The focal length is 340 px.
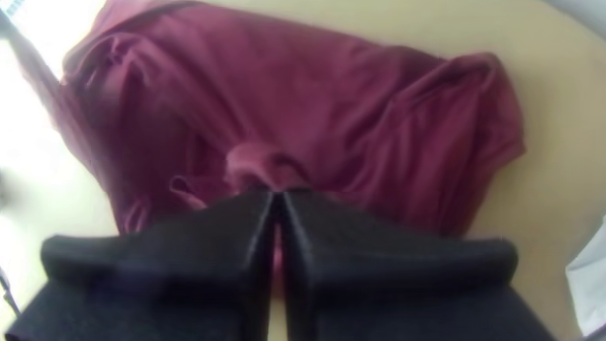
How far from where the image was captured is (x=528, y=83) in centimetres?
27.7

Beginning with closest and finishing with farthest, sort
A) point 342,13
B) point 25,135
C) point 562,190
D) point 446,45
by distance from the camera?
point 562,190 → point 446,45 → point 342,13 → point 25,135

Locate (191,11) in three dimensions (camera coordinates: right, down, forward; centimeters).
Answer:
(-13.9, -19.4, 37.1)

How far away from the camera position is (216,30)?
0.354 metres

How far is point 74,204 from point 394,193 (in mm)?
376

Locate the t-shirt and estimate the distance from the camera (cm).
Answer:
[301,83], 31.8 cm

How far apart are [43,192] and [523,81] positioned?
2.000 ft

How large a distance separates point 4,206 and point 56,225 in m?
0.165

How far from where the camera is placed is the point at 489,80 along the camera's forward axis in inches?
9.69

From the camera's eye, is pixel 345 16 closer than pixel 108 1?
Yes

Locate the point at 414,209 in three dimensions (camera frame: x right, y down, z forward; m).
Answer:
(0.086, 0.032, 0.253)

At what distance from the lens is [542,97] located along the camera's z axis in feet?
0.889

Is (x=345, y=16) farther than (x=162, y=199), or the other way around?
(x=345, y=16)

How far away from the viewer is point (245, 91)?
32.6 centimetres

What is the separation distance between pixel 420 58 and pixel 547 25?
0.560ft

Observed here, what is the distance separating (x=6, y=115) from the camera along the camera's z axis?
1.469ft

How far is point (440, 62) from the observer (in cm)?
29.1

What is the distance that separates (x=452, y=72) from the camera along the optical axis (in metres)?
0.260
